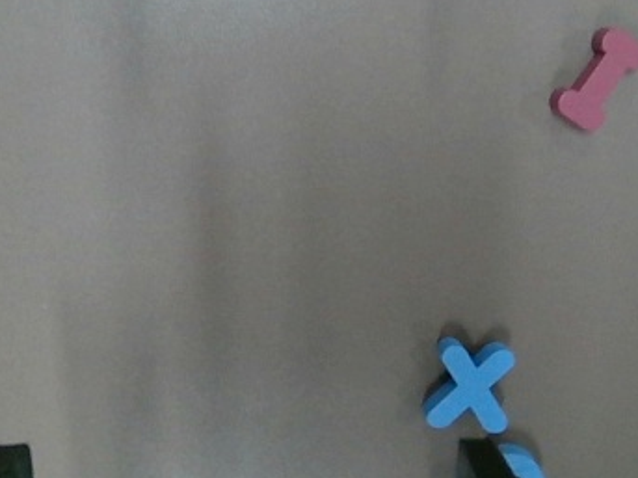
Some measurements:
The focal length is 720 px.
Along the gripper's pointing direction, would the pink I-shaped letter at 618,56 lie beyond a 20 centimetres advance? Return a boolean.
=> False
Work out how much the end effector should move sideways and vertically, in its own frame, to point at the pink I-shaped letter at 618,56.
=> Right 4.6 inches / up 3.7 inches
